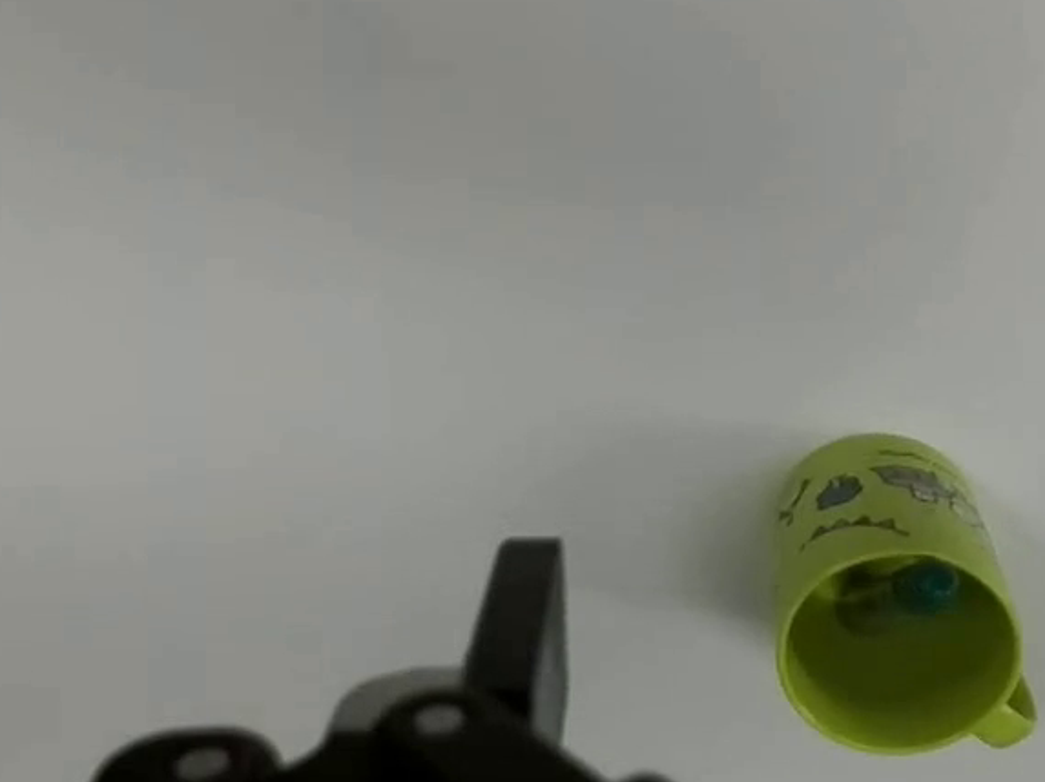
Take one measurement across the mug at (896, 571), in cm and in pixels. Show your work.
Actual size ~ 12.0 cm
Opposite edges: (887, 434), (910, 752)
Apparent size = sqrt((910 - 887)**2 + (752 - 434)**2) = 319 px
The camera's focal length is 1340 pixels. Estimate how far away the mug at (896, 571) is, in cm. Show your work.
Depth = focal length * actual size / apparent size = 1340 * 12.0 / 319 = 50.4 cm
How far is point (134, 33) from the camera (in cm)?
47.6
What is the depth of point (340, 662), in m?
0.588
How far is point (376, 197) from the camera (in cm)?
49.8
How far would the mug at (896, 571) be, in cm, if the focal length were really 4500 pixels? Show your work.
Depth = focal length * actual size / apparent size = 4500 * 12.0 / 319 = 169.3 cm
